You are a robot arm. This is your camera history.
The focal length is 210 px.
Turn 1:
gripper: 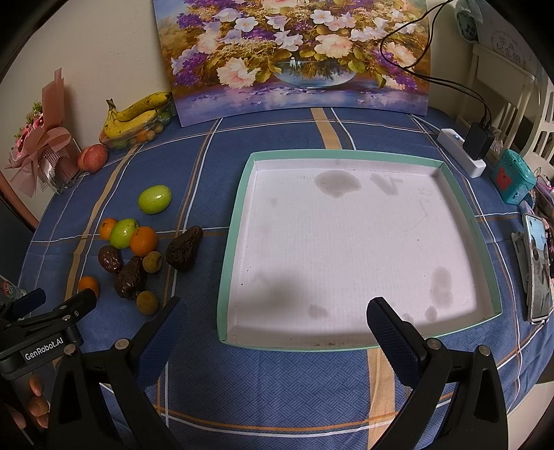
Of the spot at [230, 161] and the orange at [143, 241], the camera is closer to the orange at [143, 241].
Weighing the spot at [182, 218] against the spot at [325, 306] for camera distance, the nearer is the spot at [325, 306].
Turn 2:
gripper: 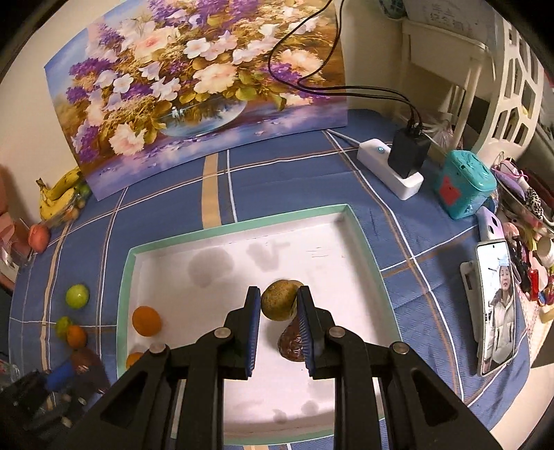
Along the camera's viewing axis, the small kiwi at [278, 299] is 11.8cm out.
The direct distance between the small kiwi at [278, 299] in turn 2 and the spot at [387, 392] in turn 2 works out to 7.8cm.
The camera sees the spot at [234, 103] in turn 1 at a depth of 37.6cm.
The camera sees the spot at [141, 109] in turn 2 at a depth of 27.4cm.
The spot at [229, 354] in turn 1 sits 16.8cm from the camera.
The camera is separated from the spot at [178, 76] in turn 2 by 25.4cm.
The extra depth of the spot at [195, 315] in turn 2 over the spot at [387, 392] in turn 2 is 15.9cm.
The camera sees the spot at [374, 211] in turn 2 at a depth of 25.5cm.
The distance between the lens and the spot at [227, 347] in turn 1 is 17.2cm.
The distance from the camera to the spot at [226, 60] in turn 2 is 25.5cm.
